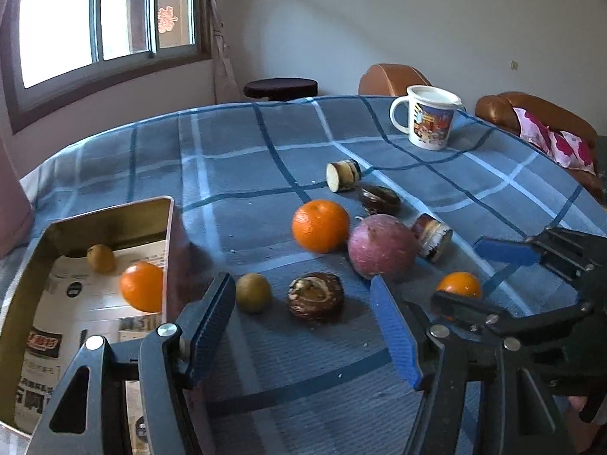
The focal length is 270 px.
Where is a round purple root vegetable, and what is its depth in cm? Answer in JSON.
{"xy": [383, 246], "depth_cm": 16.9}
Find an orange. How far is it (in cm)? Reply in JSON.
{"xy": [321, 223], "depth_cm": 20.7}
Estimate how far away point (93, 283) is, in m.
0.176
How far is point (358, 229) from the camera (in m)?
0.185
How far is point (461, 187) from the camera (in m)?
0.316
